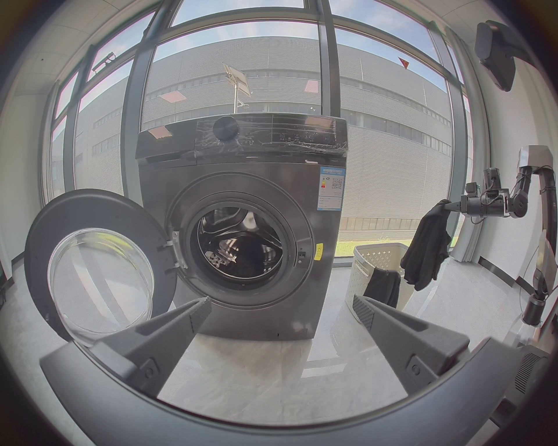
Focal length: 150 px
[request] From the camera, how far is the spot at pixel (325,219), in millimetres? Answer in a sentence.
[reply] From the lens, the spot at pixel (325,219) is about 391 mm away.
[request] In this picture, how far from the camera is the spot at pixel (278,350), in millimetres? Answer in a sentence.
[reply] The distance from the camera to the spot at pixel (278,350) comes out to 538 mm.
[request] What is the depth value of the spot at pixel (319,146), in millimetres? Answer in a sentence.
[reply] The camera sees the spot at pixel (319,146) at a depth of 324 mm.
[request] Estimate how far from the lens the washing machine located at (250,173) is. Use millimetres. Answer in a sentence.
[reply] The z-distance from the camera to the washing machine located at (250,173) is 351 mm.
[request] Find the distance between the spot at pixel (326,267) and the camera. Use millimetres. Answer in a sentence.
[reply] Seen from the camera, the spot at pixel (326,267) lies at a depth of 441 mm.
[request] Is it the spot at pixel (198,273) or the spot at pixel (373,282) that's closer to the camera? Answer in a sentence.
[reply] In the depth comparison of the spot at pixel (198,273) and the spot at pixel (373,282), the closer one is the spot at pixel (198,273).
